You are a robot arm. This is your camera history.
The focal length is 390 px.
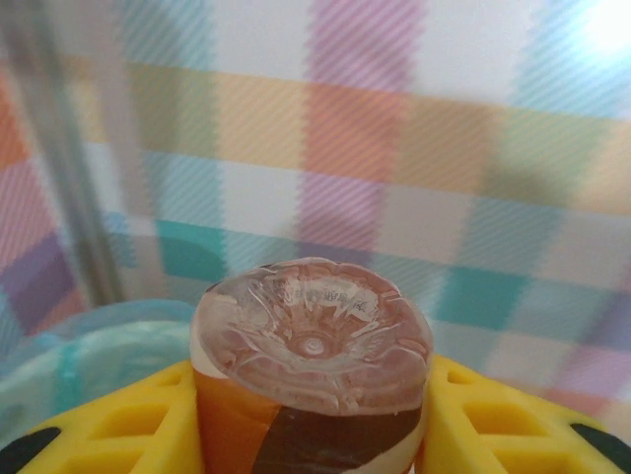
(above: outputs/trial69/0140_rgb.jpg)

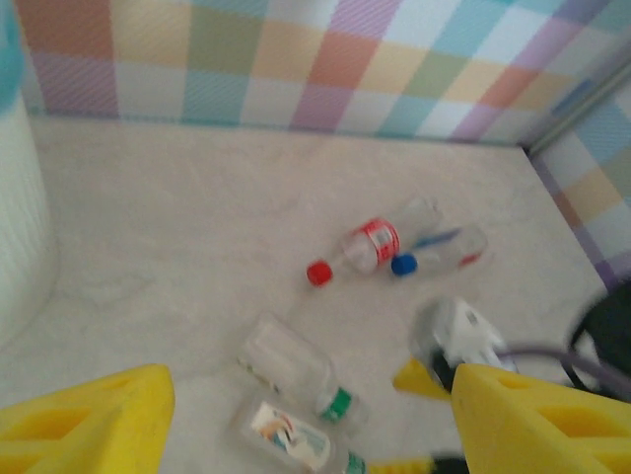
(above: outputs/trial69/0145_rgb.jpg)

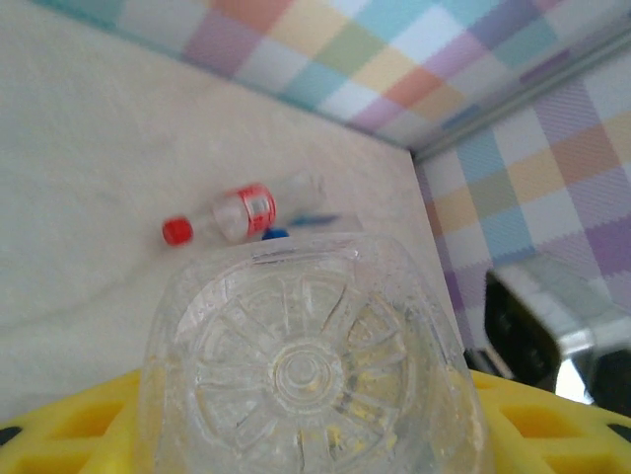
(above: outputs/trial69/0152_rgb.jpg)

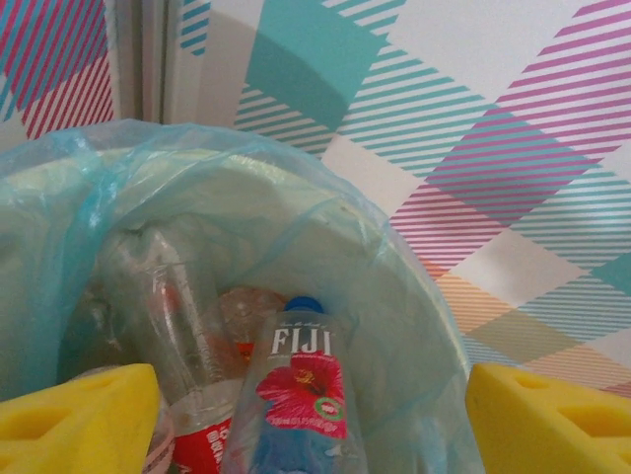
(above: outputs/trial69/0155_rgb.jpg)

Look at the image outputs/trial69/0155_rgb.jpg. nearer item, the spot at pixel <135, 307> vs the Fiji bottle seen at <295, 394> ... The Fiji bottle seen at <295, 394>
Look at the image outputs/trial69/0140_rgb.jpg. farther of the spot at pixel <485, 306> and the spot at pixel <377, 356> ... The spot at pixel <485, 306>
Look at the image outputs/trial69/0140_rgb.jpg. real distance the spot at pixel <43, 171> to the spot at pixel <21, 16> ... 14cm
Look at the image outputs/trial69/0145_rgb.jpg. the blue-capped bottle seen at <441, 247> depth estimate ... 56cm
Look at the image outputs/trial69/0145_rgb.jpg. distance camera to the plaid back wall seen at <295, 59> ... 55cm
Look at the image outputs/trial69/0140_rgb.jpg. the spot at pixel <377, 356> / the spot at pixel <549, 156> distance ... 36cm
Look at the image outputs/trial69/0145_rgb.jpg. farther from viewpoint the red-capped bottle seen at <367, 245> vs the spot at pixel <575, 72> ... The spot at pixel <575, 72>
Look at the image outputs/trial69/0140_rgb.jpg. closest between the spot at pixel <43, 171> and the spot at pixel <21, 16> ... The spot at pixel <21, 16>
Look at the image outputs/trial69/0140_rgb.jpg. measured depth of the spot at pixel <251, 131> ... 38cm
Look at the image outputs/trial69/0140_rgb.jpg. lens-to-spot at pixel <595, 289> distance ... 42cm
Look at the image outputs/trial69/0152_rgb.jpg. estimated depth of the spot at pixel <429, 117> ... 82cm
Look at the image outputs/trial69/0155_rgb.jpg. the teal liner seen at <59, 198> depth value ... 18cm
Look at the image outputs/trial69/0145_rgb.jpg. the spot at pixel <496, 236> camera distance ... 68cm
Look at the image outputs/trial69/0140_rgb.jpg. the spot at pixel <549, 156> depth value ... 35cm
